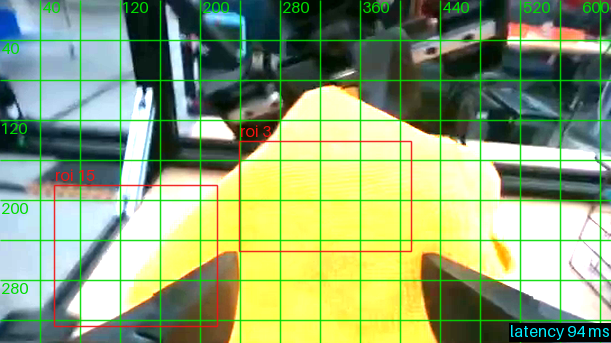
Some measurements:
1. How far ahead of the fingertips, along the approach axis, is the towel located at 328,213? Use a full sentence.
The approach depth from the fingertips to the towel located at 328,213 is about 1.5 cm.
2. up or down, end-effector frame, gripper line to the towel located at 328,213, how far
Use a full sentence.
In the tool frame, the up-or-down offset from the tool line to the towel located at 328,213 is 1.1 cm up.
